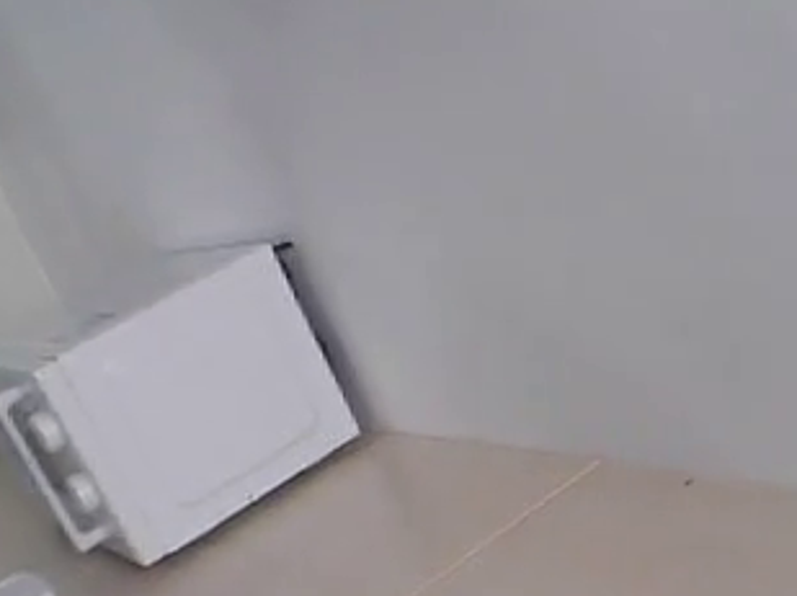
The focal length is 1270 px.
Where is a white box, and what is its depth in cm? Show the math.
Pixel: (150, 421)
Opposite edges: (30, 474), (313, 336)
Apparent size = √((313 − 30)² + (474 − 336)²) = 315 px
Real size ≈ 34.6 cm
Depth = focal length × real size ÷ apparent size = 1270 × 34.6 ÷ 315 = 139.5 cm
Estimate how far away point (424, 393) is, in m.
1.336
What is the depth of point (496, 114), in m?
0.993
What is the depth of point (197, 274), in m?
1.376
